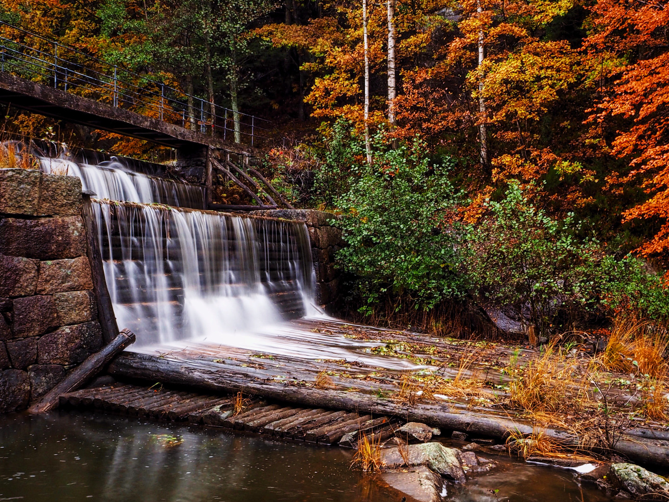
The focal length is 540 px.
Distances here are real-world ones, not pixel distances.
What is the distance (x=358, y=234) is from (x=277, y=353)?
4.66m

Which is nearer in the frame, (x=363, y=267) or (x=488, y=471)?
(x=488, y=471)

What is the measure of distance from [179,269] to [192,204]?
26.0 ft

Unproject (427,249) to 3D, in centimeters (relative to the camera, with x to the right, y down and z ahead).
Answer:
(197, -3, 1115)

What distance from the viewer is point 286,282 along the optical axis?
38.4 ft

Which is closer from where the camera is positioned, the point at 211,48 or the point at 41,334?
the point at 41,334

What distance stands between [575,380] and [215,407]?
4.13 m

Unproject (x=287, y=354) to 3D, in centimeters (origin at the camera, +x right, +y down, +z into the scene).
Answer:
(-65, 148, 783)

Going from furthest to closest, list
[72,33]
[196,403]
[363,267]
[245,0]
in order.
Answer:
1. [72,33]
2. [245,0]
3. [363,267]
4. [196,403]

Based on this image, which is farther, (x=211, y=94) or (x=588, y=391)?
(x=211, y=94)

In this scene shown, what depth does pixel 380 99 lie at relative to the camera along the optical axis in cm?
1893

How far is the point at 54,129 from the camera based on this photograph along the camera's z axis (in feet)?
88.4

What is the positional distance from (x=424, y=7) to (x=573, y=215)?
444 inches

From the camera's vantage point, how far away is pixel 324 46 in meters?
19.7

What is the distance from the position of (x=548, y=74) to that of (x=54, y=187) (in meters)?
11.9

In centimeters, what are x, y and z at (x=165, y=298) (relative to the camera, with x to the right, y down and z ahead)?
(-270, 77, 908)

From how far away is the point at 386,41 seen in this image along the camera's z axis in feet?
62.1

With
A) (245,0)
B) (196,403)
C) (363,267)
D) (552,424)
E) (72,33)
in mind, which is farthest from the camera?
(72,33)

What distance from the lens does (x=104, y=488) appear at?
4.14 metres

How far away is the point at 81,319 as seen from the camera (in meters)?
6.90

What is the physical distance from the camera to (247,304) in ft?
34.3

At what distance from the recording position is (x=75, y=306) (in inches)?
270

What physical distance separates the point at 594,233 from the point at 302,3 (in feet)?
69.8
